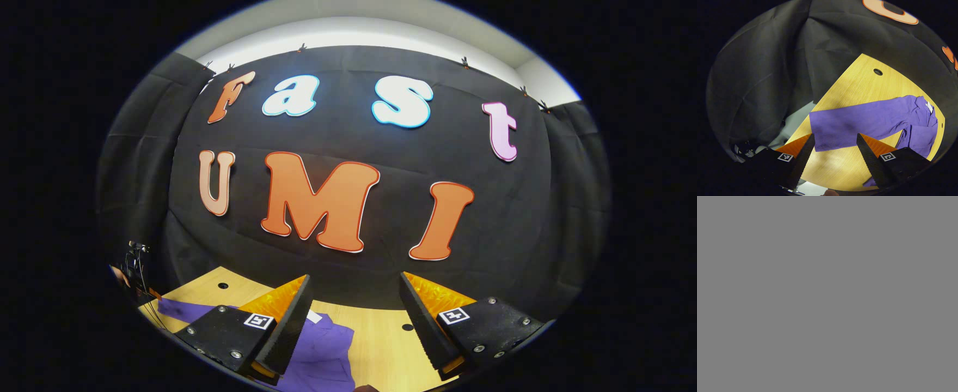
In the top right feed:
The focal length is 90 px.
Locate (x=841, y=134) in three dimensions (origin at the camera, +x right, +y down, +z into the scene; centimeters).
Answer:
(4.0, 11.9, 23.0)

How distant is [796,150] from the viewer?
0.084m

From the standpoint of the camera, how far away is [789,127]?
1065mm

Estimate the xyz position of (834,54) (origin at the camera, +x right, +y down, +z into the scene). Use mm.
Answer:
(49, -365, 575)

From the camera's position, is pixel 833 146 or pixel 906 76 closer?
pixel 833 146

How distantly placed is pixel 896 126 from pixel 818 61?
0.704 meters

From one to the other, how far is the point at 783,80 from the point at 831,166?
0.666 meters

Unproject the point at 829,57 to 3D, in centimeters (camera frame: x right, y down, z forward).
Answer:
(1.0, -35.1, 60.7)

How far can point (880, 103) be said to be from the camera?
0.290 m

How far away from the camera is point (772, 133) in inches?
32.26

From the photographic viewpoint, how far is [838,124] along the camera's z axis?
24.8 centimetres

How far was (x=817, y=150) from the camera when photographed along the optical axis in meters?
0.198

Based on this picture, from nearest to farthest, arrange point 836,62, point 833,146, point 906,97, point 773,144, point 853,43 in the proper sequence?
point 833,146, point 906,97, point 853,43, point 836,62, point 773,144

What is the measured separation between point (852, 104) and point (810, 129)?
16.7 cm

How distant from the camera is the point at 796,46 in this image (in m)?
0.501

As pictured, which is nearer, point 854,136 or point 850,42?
point 854,136

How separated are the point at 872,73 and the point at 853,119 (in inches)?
11.73

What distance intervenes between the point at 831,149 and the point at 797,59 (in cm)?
70.1

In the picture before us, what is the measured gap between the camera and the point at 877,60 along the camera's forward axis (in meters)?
0.450

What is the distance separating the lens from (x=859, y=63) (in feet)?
1.395

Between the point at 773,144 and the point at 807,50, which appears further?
the point at 773,144

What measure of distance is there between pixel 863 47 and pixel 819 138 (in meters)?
0.586

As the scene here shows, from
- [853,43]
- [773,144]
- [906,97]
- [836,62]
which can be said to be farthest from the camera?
[773,144]
